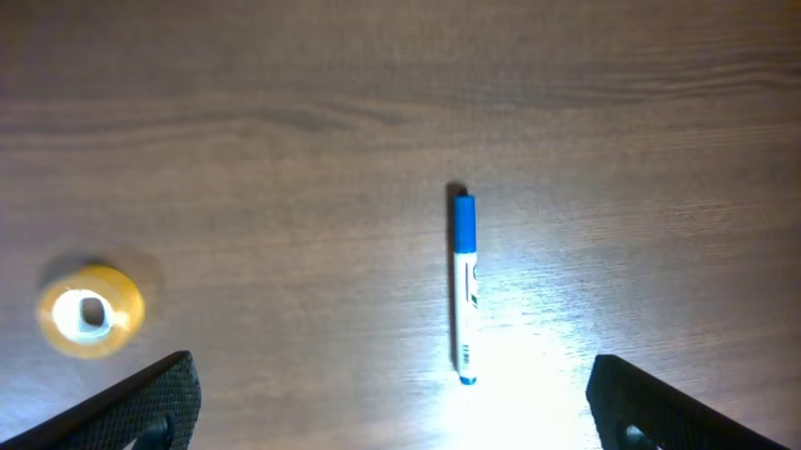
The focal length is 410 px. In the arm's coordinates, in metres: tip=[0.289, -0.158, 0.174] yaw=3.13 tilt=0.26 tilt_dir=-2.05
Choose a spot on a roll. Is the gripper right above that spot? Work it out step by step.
Roll: at (90, 313)
Going straight down, the gripper lands at: (365, 222)
Offset right in the picture ≈ -0.184 m
Offset up in the picture ≈ -0.060 m
Picture right, in the arm's axes = (cos(yaw), sin(yaw)) = (cos(3.13), sin(3.13)) = (-1.000, 0.012)
Picture up, in the arm's axes = (-sin(yaw), cos(yaw)) = (-0.012, -1.000)
Move = offset right × picture right + offset up × picture up = -0.184 × (-1.000, 0.012) + (-0.060) × (-0.012, -1.000) = (0.185, 0.058) m
New position = tip + move = (0.289, -0.158) + (0.185, 0.058) = (0.474, -0.100) m
Length of the move = √(0.185² + 0.058²) = 0.194 m
Lined up (within 0.02 m)? 0.194 ≥ 0.02, so no
